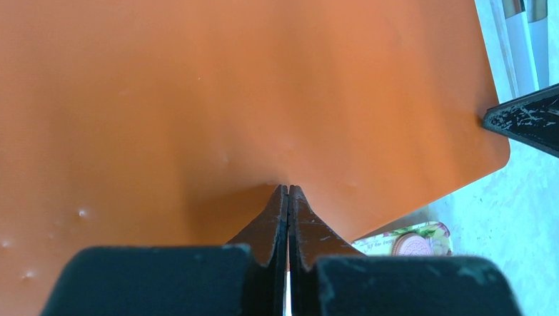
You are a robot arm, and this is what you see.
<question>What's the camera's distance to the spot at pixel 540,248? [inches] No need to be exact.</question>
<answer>approximately 14 inches</answer>
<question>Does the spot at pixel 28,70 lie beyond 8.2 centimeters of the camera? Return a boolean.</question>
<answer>true</answer>
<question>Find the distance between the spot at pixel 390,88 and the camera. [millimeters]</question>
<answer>approximately 185 millimeters</answer>
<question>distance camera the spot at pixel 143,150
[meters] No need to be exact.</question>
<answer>approximately 0.13 meters</answer>
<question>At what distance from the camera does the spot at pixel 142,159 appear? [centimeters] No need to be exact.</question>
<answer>approximately 13 centimeters</answer>
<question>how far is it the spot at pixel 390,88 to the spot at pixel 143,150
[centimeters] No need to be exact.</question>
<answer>approximately 14 centimeters</answer>
